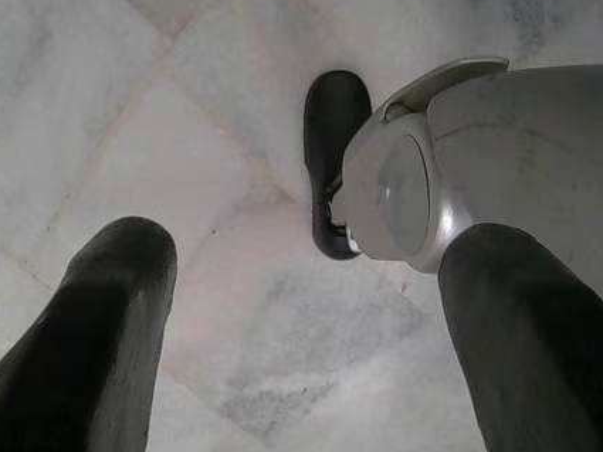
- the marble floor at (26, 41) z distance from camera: 54.8 cm
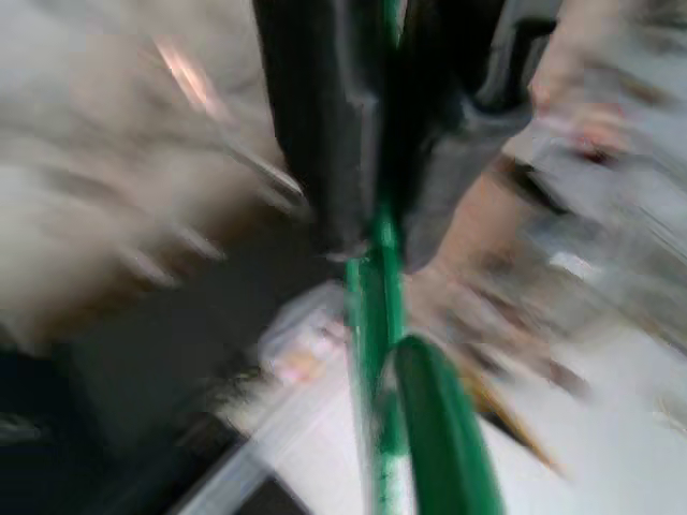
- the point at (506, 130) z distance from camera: 6.3 cm
